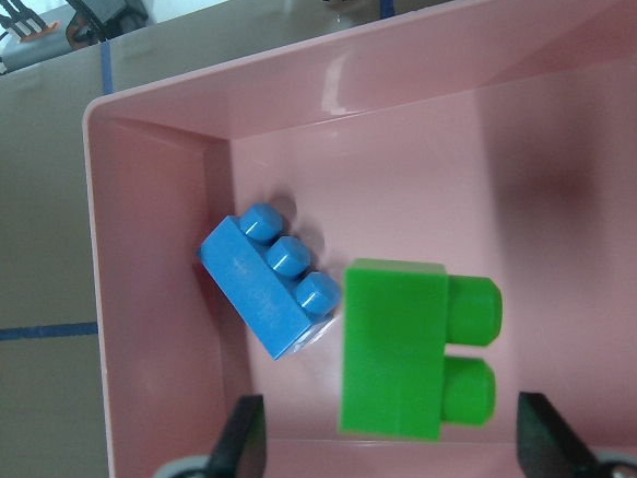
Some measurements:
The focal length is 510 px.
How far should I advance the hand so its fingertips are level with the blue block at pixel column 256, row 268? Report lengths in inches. About 6.8 in
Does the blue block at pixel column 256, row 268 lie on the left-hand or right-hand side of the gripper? Left
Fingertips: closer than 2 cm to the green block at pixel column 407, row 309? No
